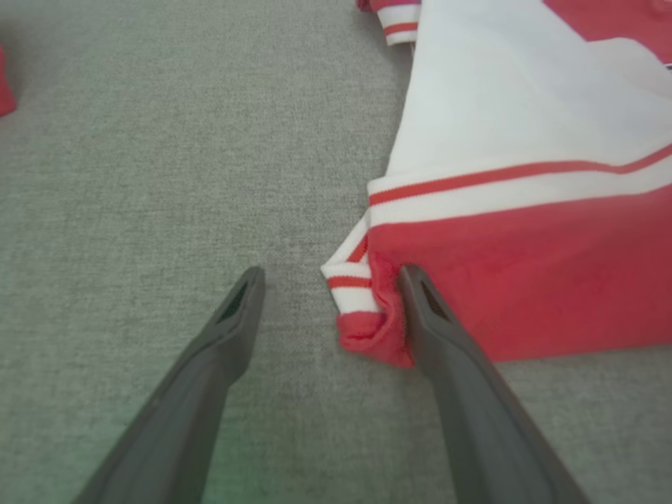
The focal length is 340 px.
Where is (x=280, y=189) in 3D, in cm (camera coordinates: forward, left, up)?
(12.1, 2.0, 2.2)

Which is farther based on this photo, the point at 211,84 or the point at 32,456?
the point at 211,84

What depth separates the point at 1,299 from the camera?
97mm

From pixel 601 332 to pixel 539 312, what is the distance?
0.020 metres

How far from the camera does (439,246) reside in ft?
0.350

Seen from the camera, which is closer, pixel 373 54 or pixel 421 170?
pixel 421 170

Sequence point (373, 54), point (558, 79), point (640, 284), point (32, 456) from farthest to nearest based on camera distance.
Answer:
point (373, 54) > point (558, 79) > point (640, 284) > point (32, 456)

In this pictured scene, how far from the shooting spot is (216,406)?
2.80 inches

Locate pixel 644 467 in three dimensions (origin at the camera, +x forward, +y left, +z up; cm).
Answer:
(8.5, -8.3, -5.8)

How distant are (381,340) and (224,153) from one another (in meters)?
0.090

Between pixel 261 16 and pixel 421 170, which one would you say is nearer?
pixel 421 170

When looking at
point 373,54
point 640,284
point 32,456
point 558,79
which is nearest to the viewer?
point 32,456

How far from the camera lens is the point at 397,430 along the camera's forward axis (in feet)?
0.283

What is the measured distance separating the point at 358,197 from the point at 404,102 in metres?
0.058

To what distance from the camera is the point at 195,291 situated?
10.1cm

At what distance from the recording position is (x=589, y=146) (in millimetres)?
129

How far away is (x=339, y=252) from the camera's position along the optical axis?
4.25 inches

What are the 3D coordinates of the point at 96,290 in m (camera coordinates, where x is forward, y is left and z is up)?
(0.099, 0.073, -0.012)

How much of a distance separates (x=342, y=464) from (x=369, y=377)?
23mm

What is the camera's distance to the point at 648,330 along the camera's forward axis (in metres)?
0.102

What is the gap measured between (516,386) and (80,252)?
13.9 cm

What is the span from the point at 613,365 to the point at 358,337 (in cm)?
7.8

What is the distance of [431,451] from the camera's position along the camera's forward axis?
0.084 m
